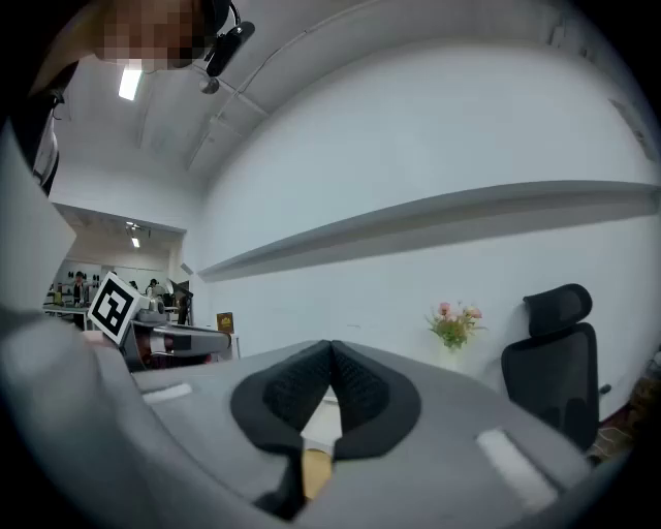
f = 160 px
<question>Point [229, 135] — depth? Reply in plain English.</question>
<answer>The depth is 154.6 centimetres.</answer>
<question>For this image, determine the depth of point [197, 195]. Reply in plain English.</question>
<answer>I'd say 211.0 centimetres.</answer>
<question>Say which is nearer to the lens: point [339, 155] or point [277, 263]. Reply in plain English.</question>
<answer>Point [339, 155] is closer to the camera.</answer>
<question>Not the pixel distance, the real one: how far is point [437, 266] from point [288, 269]? Reply in plain English.</question>
<answer>Approximately 93.2 centimetres.</answer>
